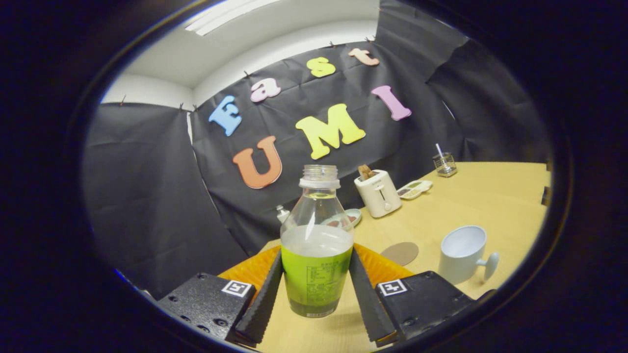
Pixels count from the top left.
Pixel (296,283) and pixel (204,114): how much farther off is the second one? 33.3 in.
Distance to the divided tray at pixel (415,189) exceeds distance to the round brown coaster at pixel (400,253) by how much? 12.5 in.
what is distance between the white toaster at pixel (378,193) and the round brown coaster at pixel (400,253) 11.1 in.
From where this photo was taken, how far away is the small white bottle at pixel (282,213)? 25.3 in.
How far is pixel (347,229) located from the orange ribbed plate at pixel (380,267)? 1.6 in.
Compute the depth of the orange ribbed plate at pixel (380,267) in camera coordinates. 3.4 in.
